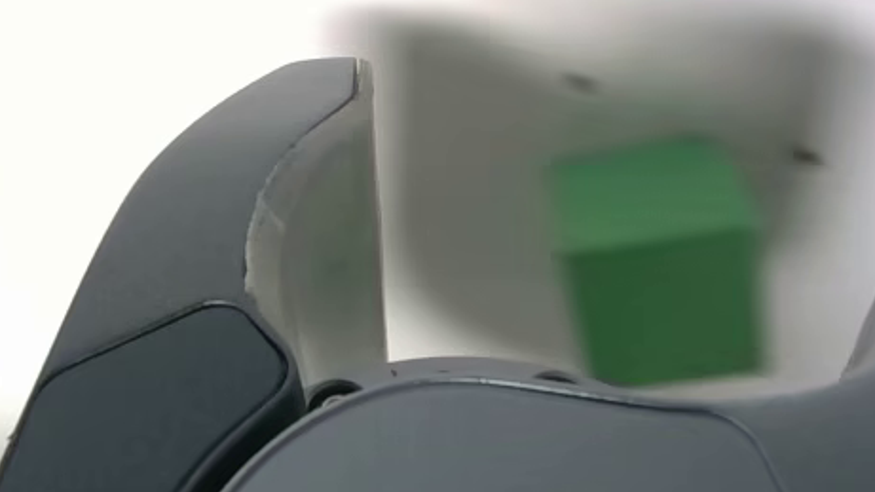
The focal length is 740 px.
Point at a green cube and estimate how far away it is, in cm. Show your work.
Location: (657, 225)
Opposite edges: (645, 144), (677, 381)
Span in pixels = sqrt((677 - 645)**2 + (381 - 144)**2) = 239 px
Real span ~ 5.6 cm
Distance from the camera = focal length * real span / span in pixels = 740 * 5.6 / 239 = 17.3 cm
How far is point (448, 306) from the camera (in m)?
0.216
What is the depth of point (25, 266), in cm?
23.4
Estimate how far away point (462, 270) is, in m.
0.210
